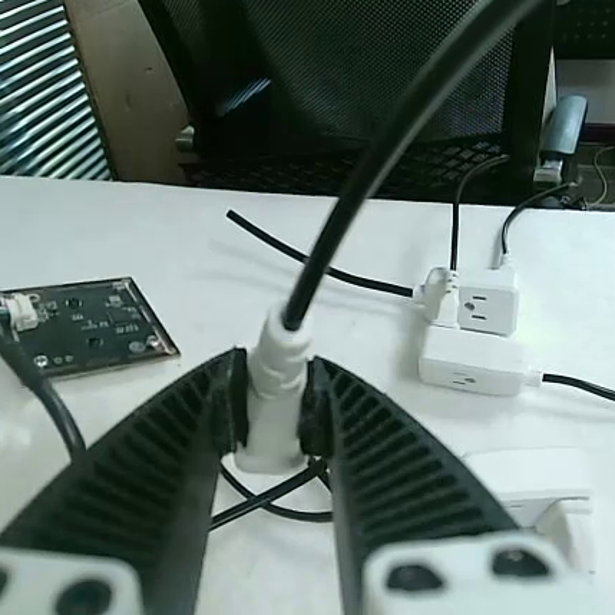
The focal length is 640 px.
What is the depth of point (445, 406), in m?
0.309
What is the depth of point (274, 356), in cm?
12.2
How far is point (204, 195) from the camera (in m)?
0.510
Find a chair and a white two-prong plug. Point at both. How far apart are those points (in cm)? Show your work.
Chair: pixel (334, 43), depth ≈ 67.4 cm
White two-prong plug: pixel (274, 390), depth ≈ 12.8 cm
Gap in the image plane ≈ 26.5 cm
Depth gap = 67.4 − 12.8 = 54.6 cm
Straight-line distance = √(gap in the image plane² + depth gap²) = √(26.5² + 54.6²) = 60.7 cm
